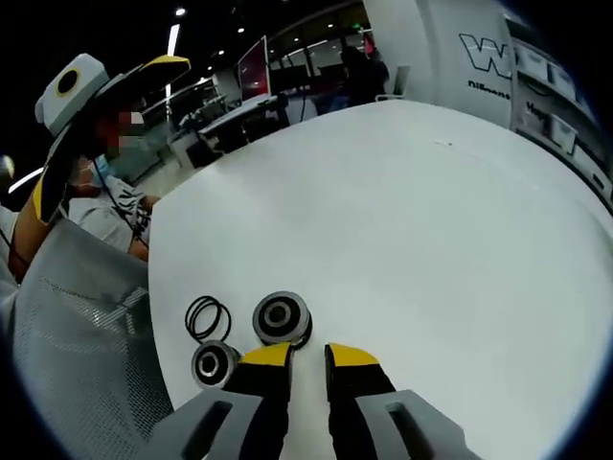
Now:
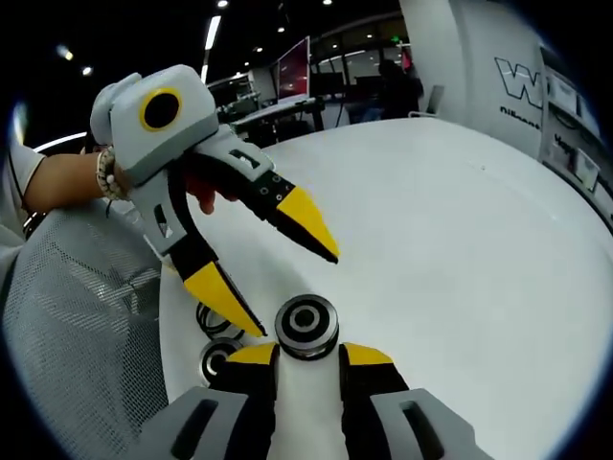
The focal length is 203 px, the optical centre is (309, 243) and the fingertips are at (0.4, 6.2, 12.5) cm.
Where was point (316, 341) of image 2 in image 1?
[289, 334]
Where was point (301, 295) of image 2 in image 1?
[274, 293]
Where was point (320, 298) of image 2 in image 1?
[292, 294]
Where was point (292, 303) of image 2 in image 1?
[266, 301]
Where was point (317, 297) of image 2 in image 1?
[287, 293]
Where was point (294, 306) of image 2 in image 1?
[268, 303]
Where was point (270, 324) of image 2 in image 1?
[249, 322]
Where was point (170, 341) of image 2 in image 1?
[166, 351]
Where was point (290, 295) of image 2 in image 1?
[265, 294]
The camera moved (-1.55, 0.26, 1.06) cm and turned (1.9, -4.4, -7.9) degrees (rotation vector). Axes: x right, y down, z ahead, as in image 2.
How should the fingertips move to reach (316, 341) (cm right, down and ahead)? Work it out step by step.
Match in image 1: (289, 334)
Lens distortion: too large to triangulate
Estimated depth ≈ 11.1 cm
Right of the camera ≈ 0.5 cm
Down from the camera ≈ 5.9 cm
Offset = (right, down, depth) - fingertips = (0.5, 5.9, 11.1) - (0.4, 6.2, 12.5) = (0.1, -0.3, -1.4) cm
Between the fingers? yes
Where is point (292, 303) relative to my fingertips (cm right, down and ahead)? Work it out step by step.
Match in image 1: (266, 301)
Lens distortion: too large to triangulate
Estimated depth ≈ 13.4 cm
Right of the camera = (x - centre x) * depth / focal length = (292 - 309) * 13.4 / 203 = -1.1 cm
Down from the camera = (y - centre y) * depth / focal length = (303 - 243) * 13.4 / 203 = 4.0 cm
Offset = (right, down, depth) - fingertips = (-1.1, 4.0, 13.4) - (0.4, 6.2, 12.5) = (-1.5, -2.2, 0.9) cm
Between the fingers? no
